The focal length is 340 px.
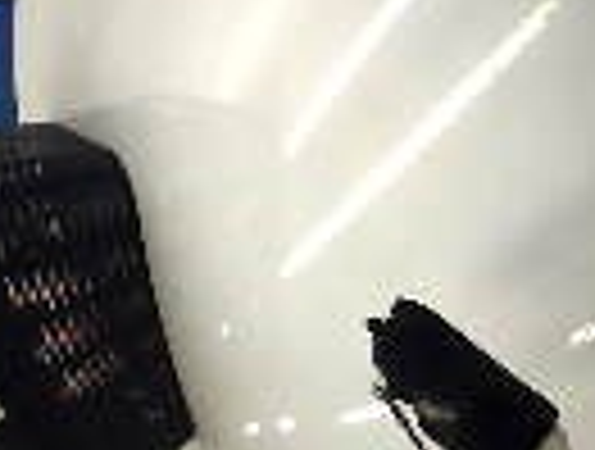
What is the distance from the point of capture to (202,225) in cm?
17.9

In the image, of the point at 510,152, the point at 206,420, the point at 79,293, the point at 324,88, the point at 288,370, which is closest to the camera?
the point at 510,152

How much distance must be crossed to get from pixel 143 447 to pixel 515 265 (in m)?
0.35

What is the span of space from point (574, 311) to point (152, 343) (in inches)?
11.18

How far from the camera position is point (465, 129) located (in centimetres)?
7.9

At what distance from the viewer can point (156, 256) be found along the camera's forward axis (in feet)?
0.77

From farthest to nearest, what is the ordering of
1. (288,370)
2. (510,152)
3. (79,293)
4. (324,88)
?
(79,293), (288,370), (324,88), (510,152)

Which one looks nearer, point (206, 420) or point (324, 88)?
point (324, 88)

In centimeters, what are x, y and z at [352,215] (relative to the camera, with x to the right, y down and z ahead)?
(1.8, -0.3, 11.3)

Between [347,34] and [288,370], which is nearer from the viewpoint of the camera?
[347,34]

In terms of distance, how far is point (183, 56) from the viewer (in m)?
0.15

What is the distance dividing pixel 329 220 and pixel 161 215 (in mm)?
131

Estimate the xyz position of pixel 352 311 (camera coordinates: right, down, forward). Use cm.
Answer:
(2.0, 3.3, 12.8)

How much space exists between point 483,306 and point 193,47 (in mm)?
154

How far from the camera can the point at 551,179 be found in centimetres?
6.8

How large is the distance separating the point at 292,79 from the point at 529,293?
100mm

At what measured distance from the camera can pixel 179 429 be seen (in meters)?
0.32

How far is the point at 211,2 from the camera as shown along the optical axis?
12.5cm

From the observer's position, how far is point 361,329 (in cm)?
12.8

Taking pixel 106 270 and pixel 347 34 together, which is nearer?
pixel 347 34

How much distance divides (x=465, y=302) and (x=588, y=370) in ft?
0.14

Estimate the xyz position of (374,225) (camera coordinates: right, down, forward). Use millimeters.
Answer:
(24, 0, 107)

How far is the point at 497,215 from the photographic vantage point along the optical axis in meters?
0.08
